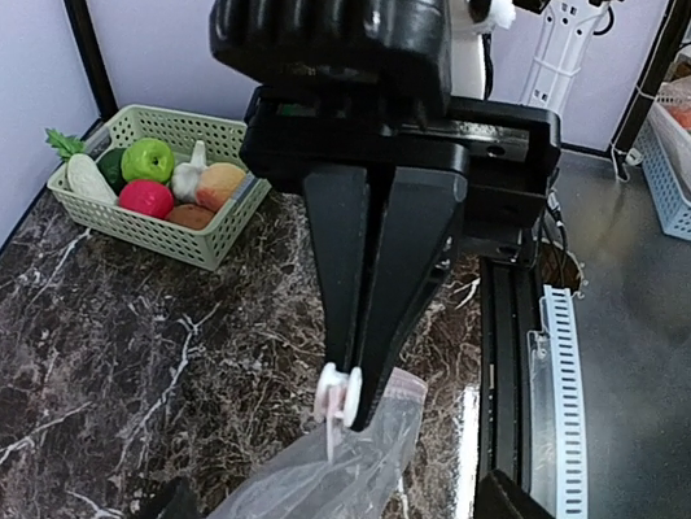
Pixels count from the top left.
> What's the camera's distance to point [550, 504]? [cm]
37.1 centimeters
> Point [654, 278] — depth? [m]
0.554 meters
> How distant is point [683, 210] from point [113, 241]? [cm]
86.2 centimeters
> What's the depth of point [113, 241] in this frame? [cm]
56.9 centimeters
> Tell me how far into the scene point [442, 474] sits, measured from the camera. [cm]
39.9 centimeters
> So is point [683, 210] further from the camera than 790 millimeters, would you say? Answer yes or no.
no
